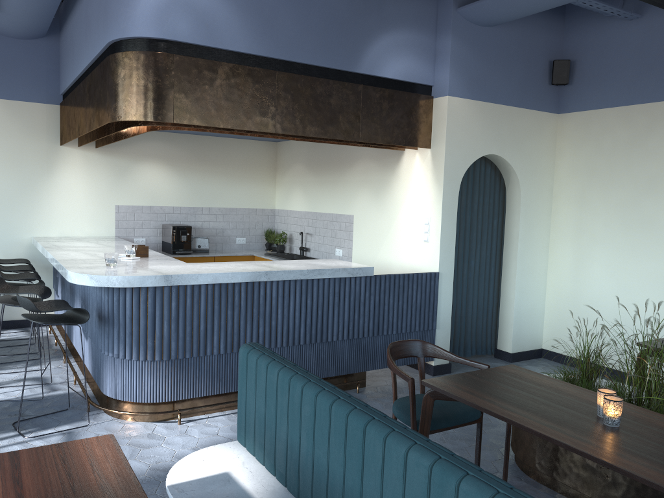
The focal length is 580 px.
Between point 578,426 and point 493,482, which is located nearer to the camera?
point 493,482

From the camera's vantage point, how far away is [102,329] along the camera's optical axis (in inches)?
169

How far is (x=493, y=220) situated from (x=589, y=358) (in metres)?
2.76

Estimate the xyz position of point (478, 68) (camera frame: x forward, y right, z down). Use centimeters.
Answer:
(554, 141, -174)

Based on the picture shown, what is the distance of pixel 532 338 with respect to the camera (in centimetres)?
633

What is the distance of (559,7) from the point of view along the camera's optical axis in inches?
239

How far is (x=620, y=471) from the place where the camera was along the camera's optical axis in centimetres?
207

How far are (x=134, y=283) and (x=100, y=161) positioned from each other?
3798 millimetres

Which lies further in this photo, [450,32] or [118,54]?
[450,32]

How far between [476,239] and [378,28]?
2431mm

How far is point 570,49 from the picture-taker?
608cm

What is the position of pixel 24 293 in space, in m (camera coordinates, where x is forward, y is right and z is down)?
(4.48, -2.40, 0.35)

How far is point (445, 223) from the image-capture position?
5509 millimetres

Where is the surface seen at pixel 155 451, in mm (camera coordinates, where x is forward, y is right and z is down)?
(3749, -1148, 1321)

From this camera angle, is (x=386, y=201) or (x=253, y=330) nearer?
(x=253, y=330)

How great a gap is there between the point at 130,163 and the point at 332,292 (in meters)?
3.90

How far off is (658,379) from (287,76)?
3423mm

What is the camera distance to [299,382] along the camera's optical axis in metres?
2.33

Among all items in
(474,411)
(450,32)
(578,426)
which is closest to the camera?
(578,426)

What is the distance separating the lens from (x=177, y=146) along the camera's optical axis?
7.69 m

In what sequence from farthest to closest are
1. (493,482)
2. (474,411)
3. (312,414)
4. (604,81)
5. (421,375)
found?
(604,81) > (421,375) > (474,411) > (312,414) > (493,482)

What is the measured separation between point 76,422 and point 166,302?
1.09 meters

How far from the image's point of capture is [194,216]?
25.9 ft
